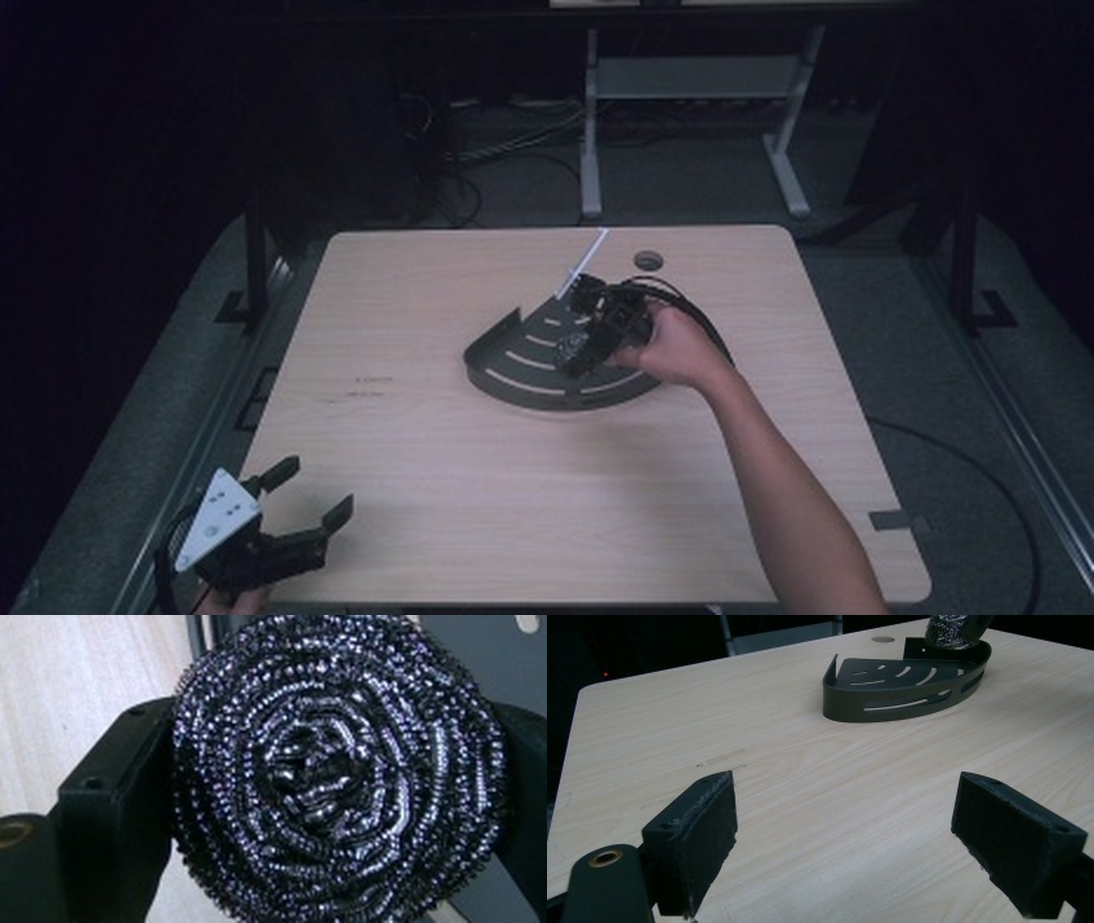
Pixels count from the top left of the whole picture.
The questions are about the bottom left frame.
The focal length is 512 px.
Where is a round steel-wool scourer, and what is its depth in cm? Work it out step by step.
Location: (338, 775)
Endpoints: (236, 632), (423, 914)
Span in pixels = sqrt((423 - 236)^2 + (914 - 632)^2) = 338 px
Real span: about 4.8 cm
Distance = focal length * real span / span in pixels = 512 * 4.8 / 338 = 7.3 cm
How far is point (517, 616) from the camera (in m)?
0.181
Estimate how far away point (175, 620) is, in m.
0.198
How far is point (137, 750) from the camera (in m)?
0.074
